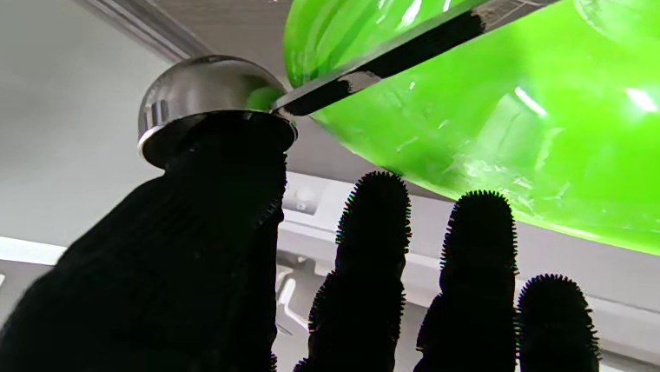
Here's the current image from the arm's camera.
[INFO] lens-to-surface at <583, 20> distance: 121 millimetres
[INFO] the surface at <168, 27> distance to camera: 225 millimetres
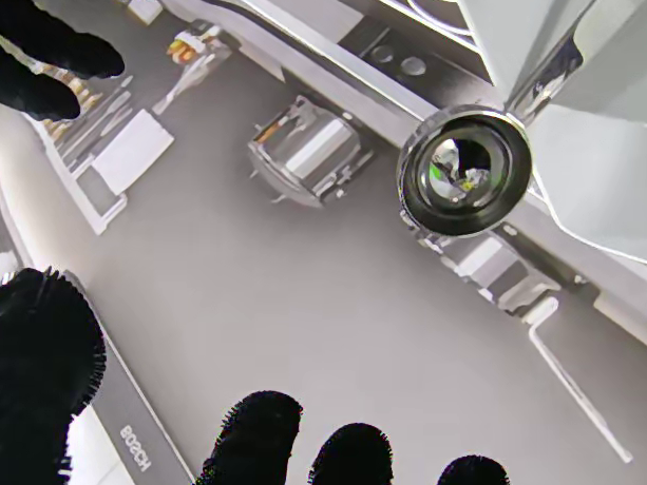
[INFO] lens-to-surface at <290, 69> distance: 680 millimetres
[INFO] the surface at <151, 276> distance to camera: 604 millimetres
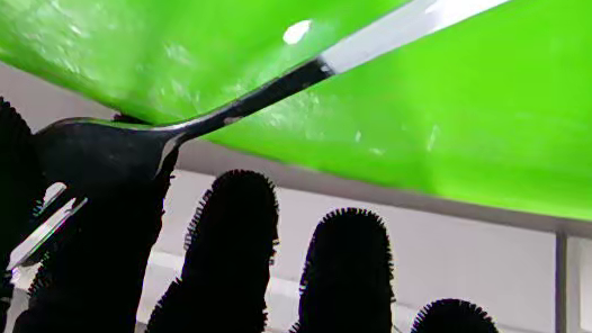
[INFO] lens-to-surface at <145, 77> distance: 103 millimetres
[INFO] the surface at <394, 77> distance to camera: 112 millimetres
